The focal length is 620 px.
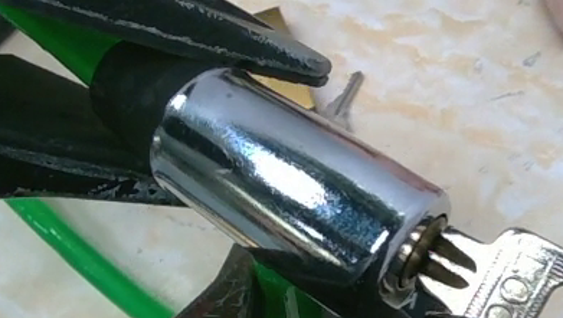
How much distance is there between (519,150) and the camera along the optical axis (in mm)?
266

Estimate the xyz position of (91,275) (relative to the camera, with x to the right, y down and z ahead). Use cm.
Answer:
(-7.9, 4.9, 26.5)

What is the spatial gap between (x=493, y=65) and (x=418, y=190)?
0.765 feet

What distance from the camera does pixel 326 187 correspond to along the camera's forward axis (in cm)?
7.9

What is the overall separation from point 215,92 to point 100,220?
21.7 centimetres

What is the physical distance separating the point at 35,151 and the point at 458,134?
217 mm

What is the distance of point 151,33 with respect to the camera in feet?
0.300

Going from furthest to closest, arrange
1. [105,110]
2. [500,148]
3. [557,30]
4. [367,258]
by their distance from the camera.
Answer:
[557,30] > [500,148] > [105,110] > [367,258]

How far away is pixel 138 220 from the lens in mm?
285

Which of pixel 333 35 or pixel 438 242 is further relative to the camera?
pixel 333 35

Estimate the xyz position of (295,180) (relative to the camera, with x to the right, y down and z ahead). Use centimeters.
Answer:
(0.2, 0.3, 8.1)

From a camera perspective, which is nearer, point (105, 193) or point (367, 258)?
point (367, 258)

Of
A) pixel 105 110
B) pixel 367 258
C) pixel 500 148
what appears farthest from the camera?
pixel 500 148

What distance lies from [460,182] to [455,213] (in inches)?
0.57

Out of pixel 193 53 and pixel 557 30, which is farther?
pixel 557 30

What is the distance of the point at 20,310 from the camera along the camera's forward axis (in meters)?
0.275

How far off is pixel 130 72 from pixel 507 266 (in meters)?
0.060

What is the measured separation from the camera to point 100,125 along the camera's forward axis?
0.105m

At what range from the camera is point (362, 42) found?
12.28 inches

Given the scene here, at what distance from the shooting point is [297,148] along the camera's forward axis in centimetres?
8.2

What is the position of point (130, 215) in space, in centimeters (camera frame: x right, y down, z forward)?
(-6.8, 2.5, 28.7)

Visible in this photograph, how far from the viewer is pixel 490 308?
7.4 cm
